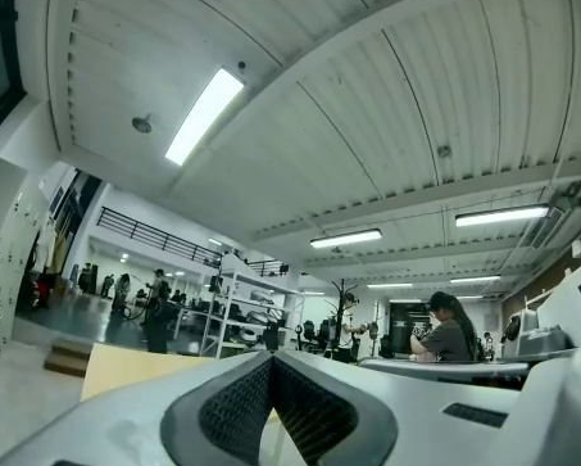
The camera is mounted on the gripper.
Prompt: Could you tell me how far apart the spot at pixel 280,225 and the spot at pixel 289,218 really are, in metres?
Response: ~0.330 m

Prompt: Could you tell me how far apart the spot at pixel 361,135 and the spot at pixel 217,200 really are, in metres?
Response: ~2.264 m

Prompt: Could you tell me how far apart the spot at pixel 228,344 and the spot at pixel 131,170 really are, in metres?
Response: ~3.078 m

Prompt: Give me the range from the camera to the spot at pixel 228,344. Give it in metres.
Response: ~2.588 m

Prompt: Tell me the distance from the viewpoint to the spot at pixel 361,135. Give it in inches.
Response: ~66.3 in

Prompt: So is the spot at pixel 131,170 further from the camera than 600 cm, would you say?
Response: no

